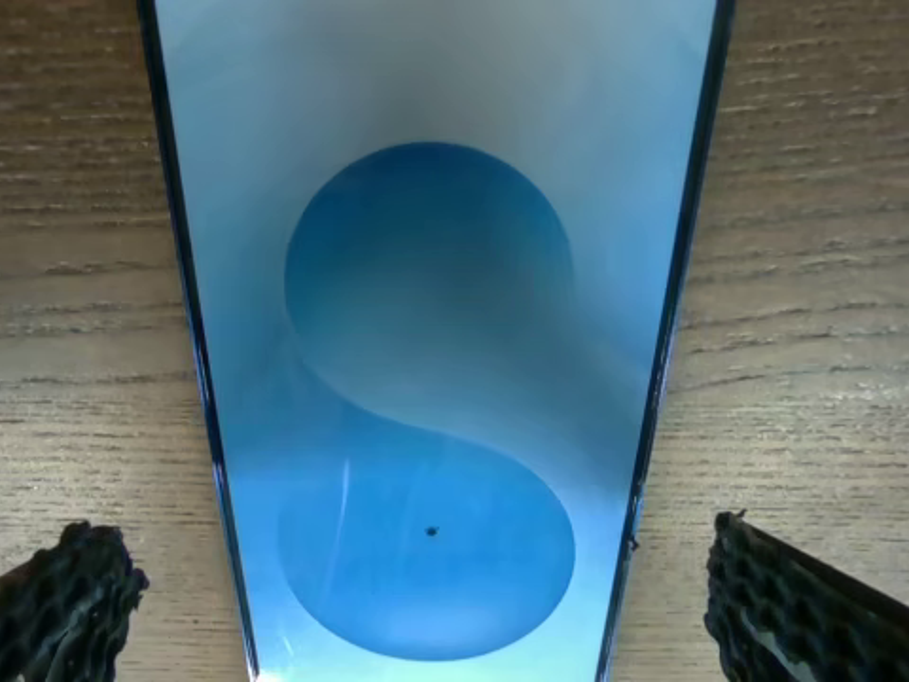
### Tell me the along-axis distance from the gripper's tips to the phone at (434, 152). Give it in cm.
About 2.2 centimetres

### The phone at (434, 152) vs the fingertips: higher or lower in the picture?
Higher

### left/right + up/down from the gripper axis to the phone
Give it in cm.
0.2 centimetres right and 5.8 centimetres up

